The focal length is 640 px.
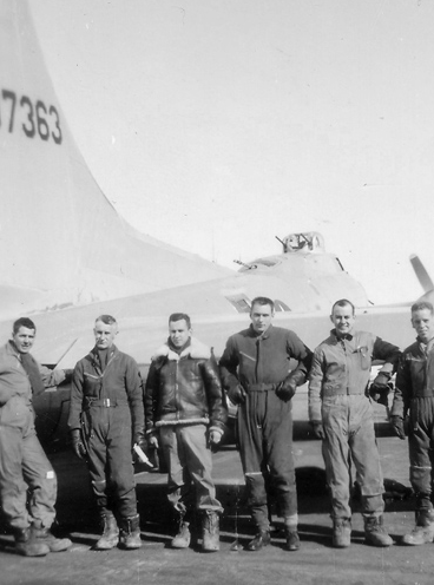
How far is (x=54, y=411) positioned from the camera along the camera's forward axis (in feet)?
20.3

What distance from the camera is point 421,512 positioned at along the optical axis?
174 inches

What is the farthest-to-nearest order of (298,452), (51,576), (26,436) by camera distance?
1. (298,452)
2. (26,436)
3. (51,576)

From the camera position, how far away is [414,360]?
4.57 m

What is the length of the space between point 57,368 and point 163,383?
166 cm

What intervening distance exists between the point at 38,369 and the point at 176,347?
115 cm

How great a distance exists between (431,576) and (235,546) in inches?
53.1

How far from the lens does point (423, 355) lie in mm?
4549

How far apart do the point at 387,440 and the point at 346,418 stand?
4936 mm

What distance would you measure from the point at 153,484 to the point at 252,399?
2.71 m

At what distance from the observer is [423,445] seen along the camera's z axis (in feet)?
14.6

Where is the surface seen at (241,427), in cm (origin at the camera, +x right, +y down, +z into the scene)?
(18, 98, 464)

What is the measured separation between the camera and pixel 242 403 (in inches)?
184

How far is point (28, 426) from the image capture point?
489cm

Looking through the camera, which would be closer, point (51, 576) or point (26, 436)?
point (51, 576)

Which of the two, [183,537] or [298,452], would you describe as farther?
[298,452]

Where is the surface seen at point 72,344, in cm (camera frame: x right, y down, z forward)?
(-157, 57, 697)

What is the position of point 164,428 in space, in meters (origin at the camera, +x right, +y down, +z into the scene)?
(-0.39, 1.01, 4.76)

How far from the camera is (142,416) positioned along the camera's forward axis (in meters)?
4.82

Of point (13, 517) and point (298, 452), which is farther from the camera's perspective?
point (298, 452)

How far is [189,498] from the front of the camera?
472 cm

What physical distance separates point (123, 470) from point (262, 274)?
28.4 ft

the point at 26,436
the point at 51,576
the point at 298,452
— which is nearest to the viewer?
the point at 51,576
